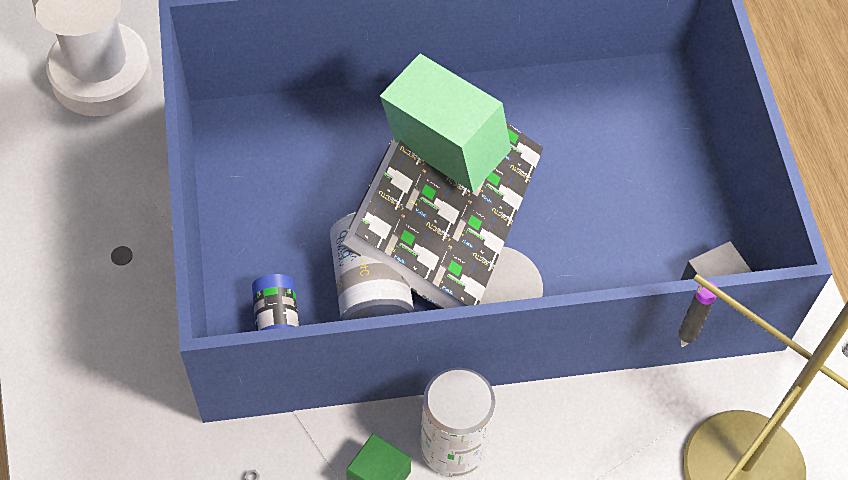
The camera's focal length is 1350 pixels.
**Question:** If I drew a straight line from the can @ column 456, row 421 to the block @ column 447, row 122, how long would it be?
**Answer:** Best guess: 0.3 metres.

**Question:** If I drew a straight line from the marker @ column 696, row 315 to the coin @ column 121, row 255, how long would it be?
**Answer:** Best guess: 0.6 metres.

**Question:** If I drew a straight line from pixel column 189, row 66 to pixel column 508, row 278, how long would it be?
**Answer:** Best guess: 0.4 metres.

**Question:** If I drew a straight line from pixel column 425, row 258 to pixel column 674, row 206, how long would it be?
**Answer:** Best guess: 0.3 metres.

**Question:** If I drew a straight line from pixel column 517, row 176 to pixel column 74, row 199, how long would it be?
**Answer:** Best guess: 0.5 metres.

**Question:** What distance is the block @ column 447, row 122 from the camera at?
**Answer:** The camera is 1.3 metres from the block @ column 447, row 122.

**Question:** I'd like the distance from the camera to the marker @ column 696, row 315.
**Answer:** 1.2 metres.

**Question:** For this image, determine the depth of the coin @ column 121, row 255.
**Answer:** Maybe 1.4 metres.

